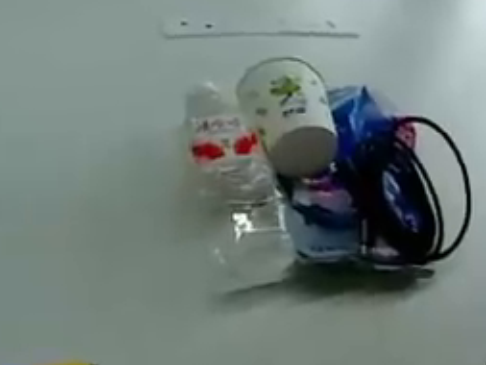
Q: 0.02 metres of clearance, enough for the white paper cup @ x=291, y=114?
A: No
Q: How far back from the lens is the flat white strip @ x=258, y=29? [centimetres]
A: 53.1 centimetres
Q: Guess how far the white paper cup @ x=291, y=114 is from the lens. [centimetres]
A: 27.9 centimetres
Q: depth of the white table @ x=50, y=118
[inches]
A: 12.8 inches
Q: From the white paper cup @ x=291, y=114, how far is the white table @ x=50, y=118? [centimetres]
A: 22.9 centimetres
